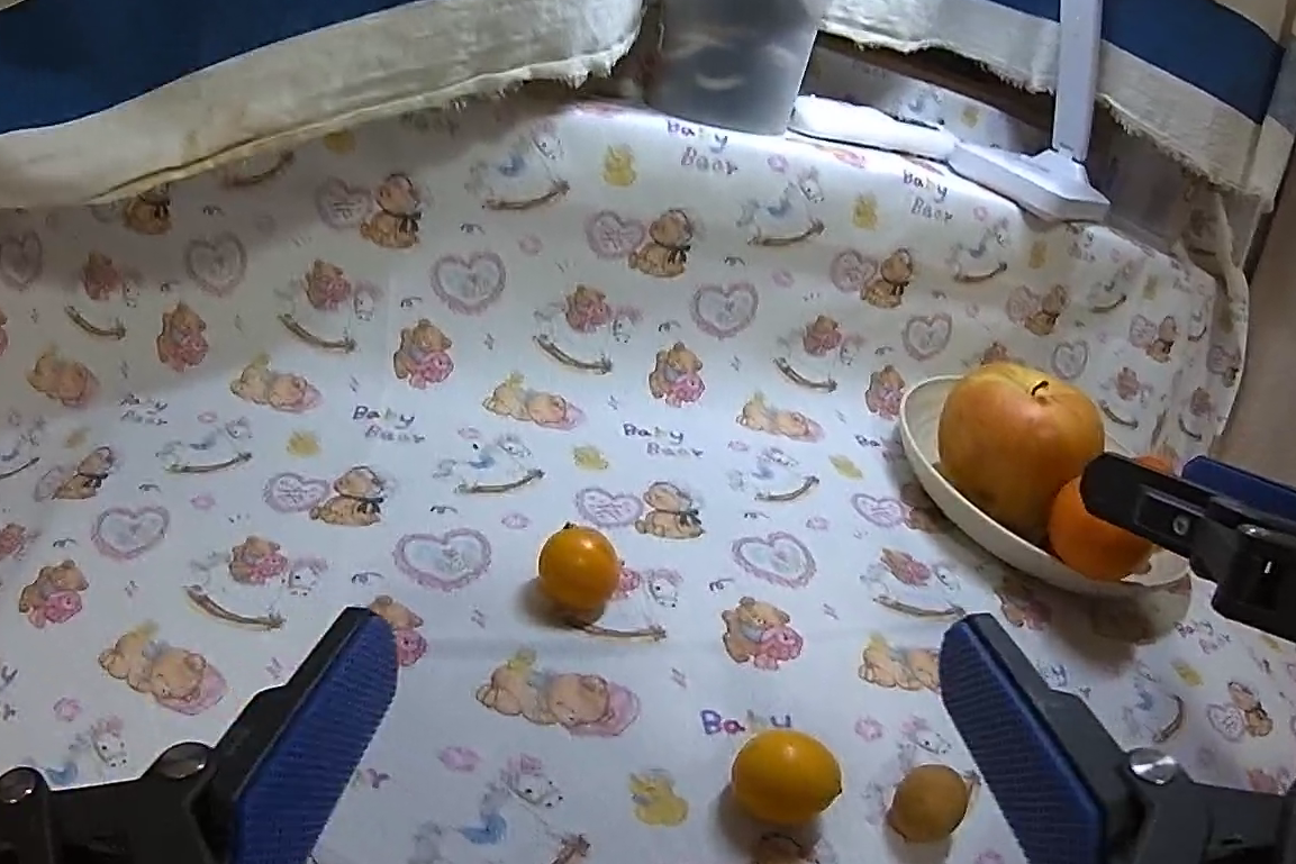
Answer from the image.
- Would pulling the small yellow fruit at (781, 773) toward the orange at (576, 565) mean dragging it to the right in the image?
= no
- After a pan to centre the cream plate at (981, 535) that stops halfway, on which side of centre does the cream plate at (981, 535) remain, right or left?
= right
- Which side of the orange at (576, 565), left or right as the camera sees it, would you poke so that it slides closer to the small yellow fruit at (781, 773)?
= left
